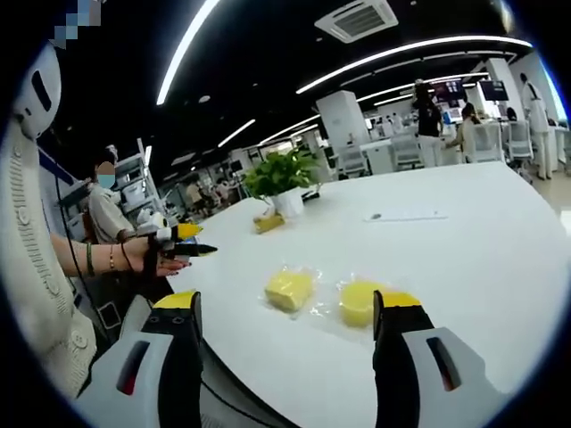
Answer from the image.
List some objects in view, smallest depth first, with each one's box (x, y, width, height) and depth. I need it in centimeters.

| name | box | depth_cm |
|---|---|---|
| yellow block | [153, 291, 42, 18] | 8.9 |
| yellow block | [265, 271, 48, 41] | 35.9 |
| green potted plant | [244, 150, 72, 67] | 81.6 |
| yellow block | [254, 214, 31, 20] | 85.0 |
| white office chair | [391, 132, 32, 38] | 258.3 |
| white office chair | [336, 144, 32, 33] | 345.4 |
| black monitor | [230, 160, 13, 12] | 556.3 |

